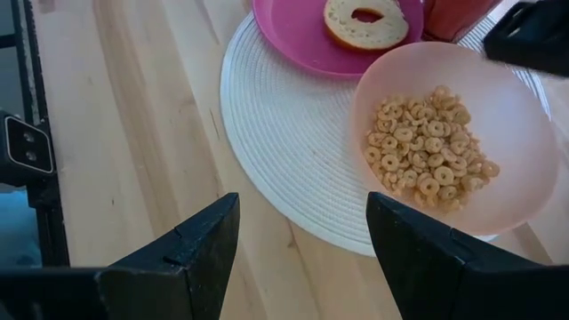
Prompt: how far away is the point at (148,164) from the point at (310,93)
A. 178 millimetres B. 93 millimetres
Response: A. 178 millimetres

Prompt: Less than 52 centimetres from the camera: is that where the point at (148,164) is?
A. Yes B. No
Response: A. Yes

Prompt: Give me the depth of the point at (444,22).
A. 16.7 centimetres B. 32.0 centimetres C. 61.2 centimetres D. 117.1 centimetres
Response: B. 32.0 centimetres

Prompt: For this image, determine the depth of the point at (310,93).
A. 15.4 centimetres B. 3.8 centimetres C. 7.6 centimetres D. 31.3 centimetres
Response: D. 31.3 centimetres

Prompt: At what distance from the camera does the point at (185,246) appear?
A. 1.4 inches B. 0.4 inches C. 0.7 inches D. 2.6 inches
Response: D. 2.6 inches

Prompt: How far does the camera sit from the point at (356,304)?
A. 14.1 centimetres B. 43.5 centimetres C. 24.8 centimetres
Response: C. 24.8 centimetres

